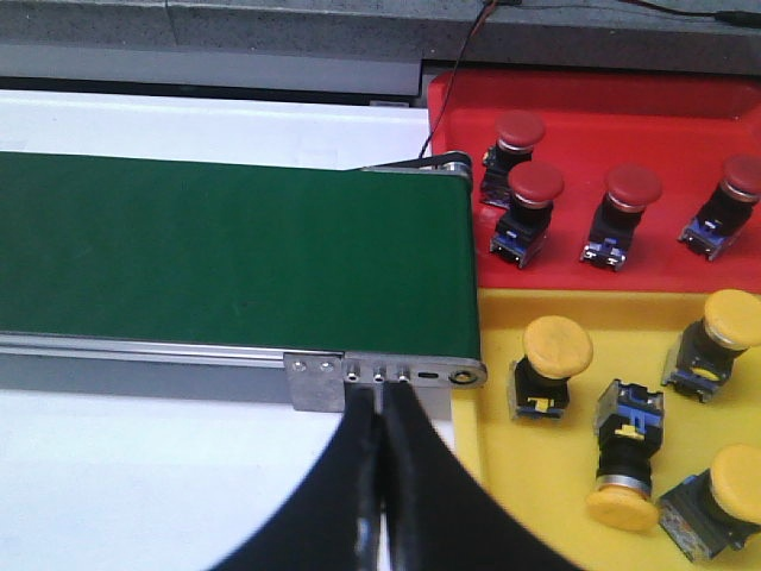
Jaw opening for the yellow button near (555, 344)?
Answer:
3.6 centimeters
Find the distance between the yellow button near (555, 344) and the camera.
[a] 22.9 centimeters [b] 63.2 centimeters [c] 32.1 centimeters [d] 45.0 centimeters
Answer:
c
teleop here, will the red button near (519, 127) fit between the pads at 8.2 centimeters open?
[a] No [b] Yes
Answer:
b
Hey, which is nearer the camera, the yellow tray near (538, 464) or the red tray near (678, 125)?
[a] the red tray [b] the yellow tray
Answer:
b
